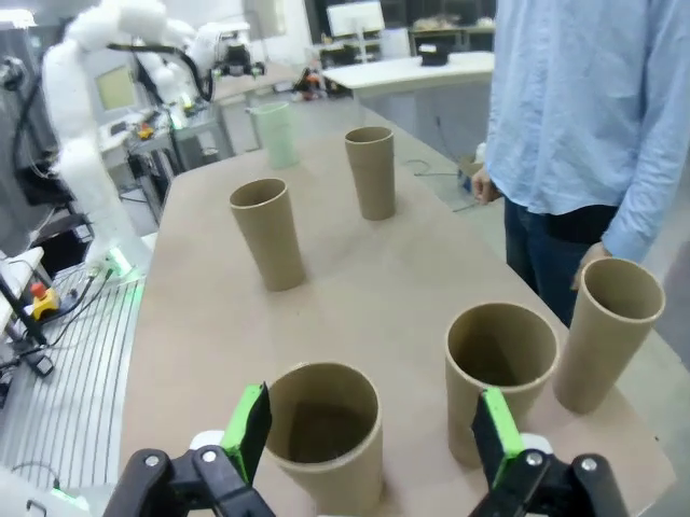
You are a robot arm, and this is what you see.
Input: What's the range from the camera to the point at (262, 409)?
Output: ~14 cm.
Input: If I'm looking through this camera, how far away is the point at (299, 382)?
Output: ~28 cm.
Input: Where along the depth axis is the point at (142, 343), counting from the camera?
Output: ~56 cm.
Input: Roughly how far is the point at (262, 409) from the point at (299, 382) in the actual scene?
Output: ~15 cm.
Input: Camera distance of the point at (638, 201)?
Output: ~48 cm.
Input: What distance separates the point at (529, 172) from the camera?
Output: ~63 cm.
